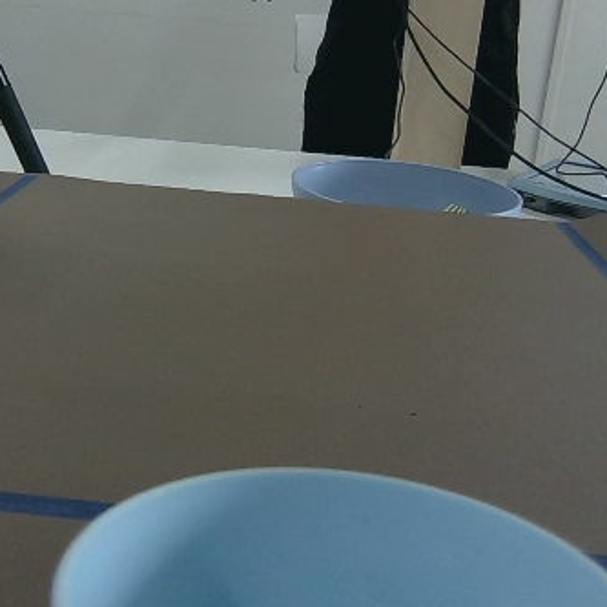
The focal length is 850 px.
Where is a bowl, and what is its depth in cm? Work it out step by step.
Position in the image: (288, 602)
Edges: (57, 569), (602, 569)
Apparent size = 602 − 57 = 545 px
True size ≈ 10.2 cm
Depth = focal length × true size ÷ apparent size = 850 × 10.2 ÷ 545 = 15.9 cm
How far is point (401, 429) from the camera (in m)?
0.324
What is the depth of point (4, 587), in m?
0.228
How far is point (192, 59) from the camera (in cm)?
245.0
